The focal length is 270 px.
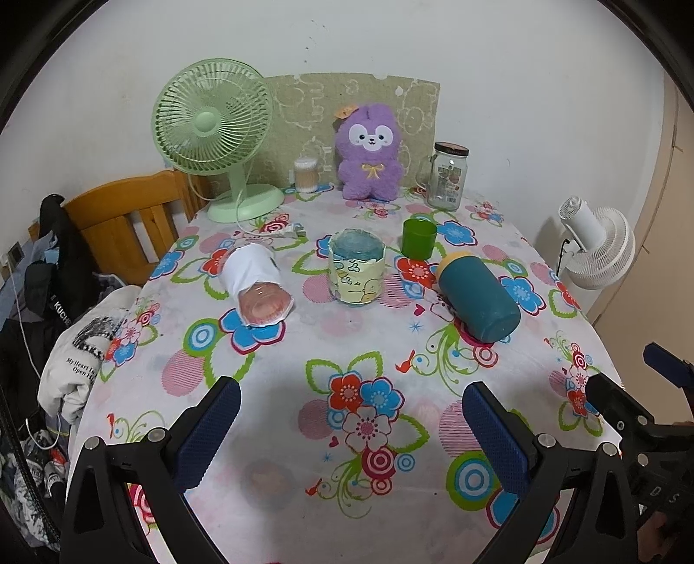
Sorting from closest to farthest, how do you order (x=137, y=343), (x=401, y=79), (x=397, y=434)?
(x=397, y=434) < (x=137, y=343) < (x=401, y=79)

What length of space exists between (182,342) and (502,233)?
1.894 ft

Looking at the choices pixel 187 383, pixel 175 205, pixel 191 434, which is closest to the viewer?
pixel 191 434

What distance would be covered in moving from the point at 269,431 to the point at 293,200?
47.6 centimetres

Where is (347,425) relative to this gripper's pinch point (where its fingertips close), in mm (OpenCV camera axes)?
(-2, 70, 81)

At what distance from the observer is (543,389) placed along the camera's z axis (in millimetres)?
224

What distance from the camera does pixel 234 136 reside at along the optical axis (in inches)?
13.37

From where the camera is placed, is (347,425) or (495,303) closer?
(347,425)

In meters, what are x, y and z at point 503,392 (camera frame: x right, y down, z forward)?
(0.156, 0.091, 0.227)

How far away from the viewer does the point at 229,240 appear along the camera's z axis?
1.390 feet

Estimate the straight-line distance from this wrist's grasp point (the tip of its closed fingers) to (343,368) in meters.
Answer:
0.126

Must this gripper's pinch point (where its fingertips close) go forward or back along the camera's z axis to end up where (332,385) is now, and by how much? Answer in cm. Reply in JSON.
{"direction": "forward", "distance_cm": 11.0}

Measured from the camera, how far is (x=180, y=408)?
0.210 m

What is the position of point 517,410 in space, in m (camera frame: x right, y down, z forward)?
(0.167, 0.107, 0.212)

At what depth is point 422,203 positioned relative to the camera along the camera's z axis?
0.540 m

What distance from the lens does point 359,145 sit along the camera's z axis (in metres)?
0.470

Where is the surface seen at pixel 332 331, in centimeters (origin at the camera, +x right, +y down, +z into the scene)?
(-1.8, 3.1, 28.6)

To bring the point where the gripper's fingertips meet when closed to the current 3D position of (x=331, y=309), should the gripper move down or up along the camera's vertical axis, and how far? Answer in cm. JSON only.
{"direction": "up", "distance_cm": 2.7}

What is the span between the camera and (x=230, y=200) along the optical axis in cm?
50.2

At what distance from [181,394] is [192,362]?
40 millimetres

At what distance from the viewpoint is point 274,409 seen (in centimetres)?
22.0

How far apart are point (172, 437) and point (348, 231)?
0.277 meters

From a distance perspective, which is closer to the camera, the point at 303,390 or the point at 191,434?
the point at 191,434

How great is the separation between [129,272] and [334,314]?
0.832 m

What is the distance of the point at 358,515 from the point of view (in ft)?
0.508

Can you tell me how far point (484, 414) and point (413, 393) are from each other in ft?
0.501
